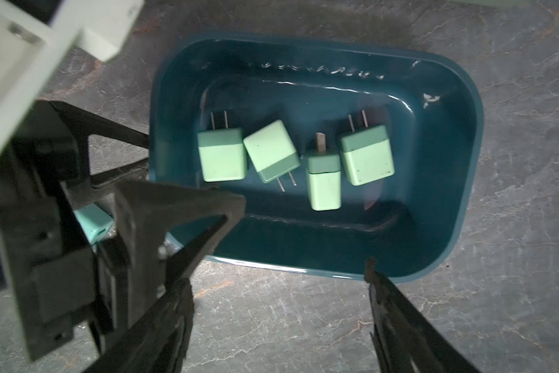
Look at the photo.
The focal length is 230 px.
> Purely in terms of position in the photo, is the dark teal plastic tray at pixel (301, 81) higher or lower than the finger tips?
higher
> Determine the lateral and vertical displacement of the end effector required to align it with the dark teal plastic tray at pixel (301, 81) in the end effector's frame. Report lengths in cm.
right: 2.1 and up: 6.2
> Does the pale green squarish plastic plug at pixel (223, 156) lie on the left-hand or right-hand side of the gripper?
left
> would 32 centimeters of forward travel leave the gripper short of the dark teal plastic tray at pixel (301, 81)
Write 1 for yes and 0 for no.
0
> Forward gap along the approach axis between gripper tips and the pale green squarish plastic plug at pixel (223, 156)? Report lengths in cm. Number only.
12.0
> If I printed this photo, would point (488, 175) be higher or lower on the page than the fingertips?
higher
